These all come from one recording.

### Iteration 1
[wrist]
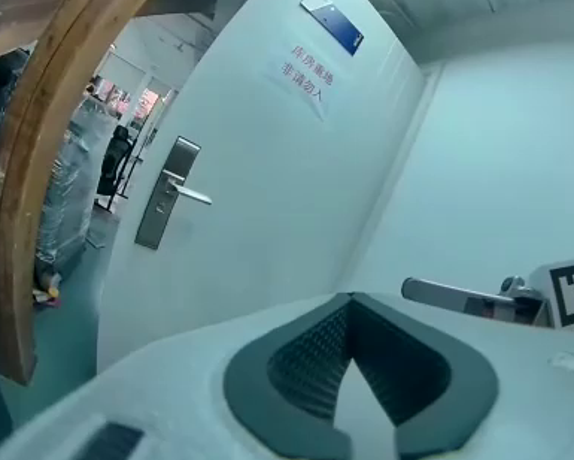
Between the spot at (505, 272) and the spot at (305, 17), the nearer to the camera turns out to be the spot at (505, 272).

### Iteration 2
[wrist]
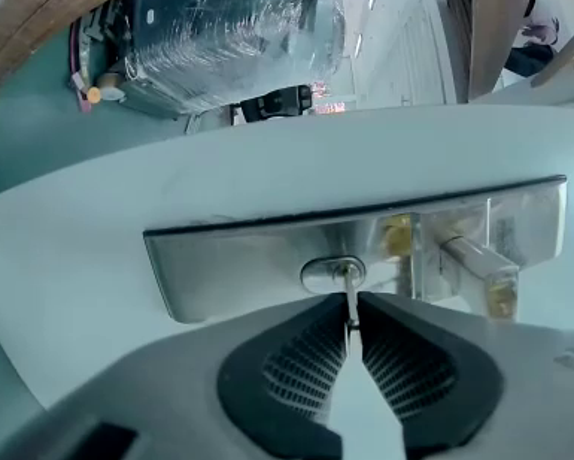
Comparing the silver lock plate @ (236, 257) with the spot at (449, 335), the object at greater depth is the silver lock plate @ (236, 257).
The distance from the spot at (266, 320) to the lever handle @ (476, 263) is 4 inches.
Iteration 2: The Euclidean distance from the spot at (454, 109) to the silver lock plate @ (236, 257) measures 6 inches.
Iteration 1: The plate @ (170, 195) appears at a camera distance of 26 inches.
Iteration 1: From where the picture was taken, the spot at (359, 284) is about 38 inches away.
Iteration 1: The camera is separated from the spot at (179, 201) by 26 inches.
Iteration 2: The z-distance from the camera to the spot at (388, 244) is 4 inches.
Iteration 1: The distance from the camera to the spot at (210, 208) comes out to 28 inches.
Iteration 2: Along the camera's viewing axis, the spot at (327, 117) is 4 inches out.
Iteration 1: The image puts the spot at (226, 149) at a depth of 27 inches.
